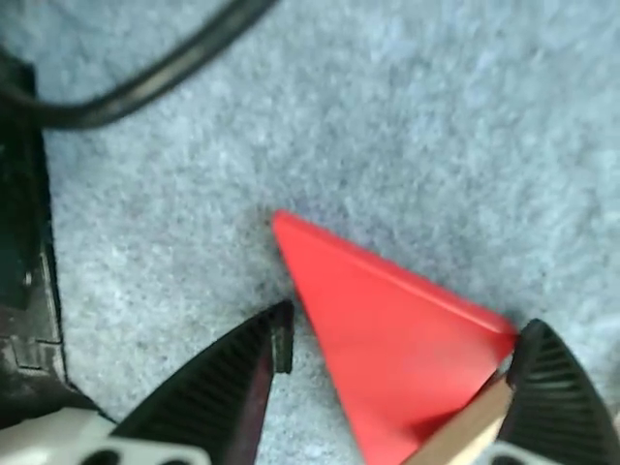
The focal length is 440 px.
The scene depth at the red triangle at [387, 330] is 0.107 m.
Comparing the point at [156, 406] with the point at [51, 232], the object at greater depth is the point at [51, 232].
Measured in 3D, the distance from the point at [313, 170] to the red triangle at [387, 330] is 0.043 m.
The point at [235, 83] lies at a distance from the point at [595, 286] of about 0.100 m.
Seen from the camera, the point at [157, 217] lies at a depth of 0.106 m.
The z-distance from the camera to the point at [235, 83] is 0.093 m.
The point at [595, 286] is at a depth of 0.110 m.
